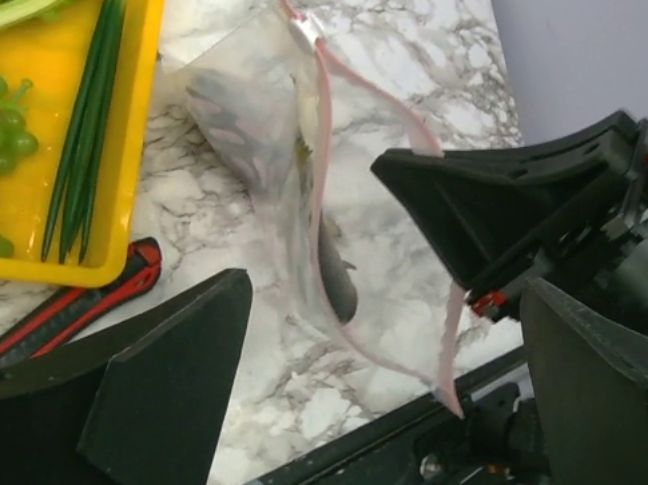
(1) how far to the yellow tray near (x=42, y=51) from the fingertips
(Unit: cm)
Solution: 39.1
